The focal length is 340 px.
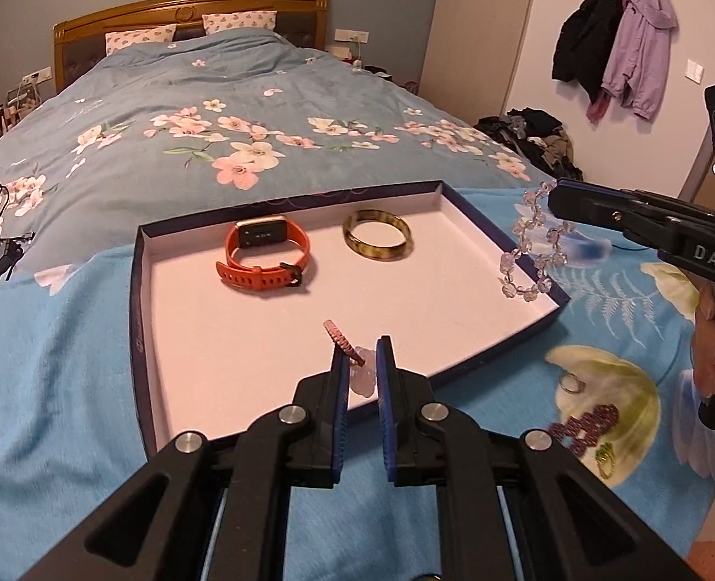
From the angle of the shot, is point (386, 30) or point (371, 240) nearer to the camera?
point (371, 240)

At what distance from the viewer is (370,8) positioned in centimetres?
172.0

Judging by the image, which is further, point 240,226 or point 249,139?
point 249,139

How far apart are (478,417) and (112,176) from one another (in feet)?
1.779

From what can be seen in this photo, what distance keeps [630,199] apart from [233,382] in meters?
0.238

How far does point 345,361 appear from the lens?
0.108m

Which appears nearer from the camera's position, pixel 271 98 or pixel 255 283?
pixel 255 283

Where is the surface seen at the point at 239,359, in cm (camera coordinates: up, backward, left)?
(-4.3, -19.5, 7.2)

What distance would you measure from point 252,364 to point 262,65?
154.6 cm

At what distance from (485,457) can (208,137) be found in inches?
23.91

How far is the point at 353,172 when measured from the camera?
52.1cm

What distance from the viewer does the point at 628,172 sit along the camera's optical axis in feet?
3.699

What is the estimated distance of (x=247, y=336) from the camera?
208mm

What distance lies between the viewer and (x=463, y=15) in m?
1.640

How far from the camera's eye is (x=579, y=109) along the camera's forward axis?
1252mm

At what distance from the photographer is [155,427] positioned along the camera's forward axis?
139 mm

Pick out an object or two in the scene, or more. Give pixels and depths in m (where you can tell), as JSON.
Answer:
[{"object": "bead bracelet", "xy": [535, 248]}, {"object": "pale pendant", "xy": [351, 347]}, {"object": "tray", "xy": [499, 237], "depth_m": 0.288}]

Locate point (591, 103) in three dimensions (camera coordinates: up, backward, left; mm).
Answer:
(859, -1132, -1123)
